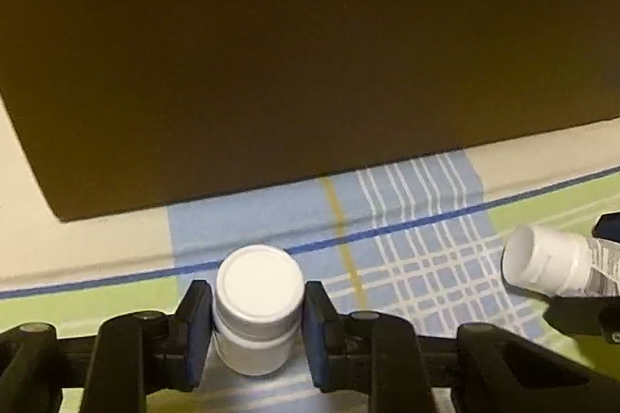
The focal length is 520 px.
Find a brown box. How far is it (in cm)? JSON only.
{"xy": [169, 71], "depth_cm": 15.5}
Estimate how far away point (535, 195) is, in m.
0.237
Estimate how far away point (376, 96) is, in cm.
19.2
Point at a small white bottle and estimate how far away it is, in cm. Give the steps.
Position in the image: (258, 282)
Edge pixels: (212, 307), (301, 314)
Apparent size = √((301 − 212)² + (314 − 307)²) = 89 px
Actual size ≈ 2.3 cm
Depth = focal length × actual size ÷ apparent size = 520 × 2.3 ÷ 89 = 13.4 cm
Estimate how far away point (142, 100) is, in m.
0.162
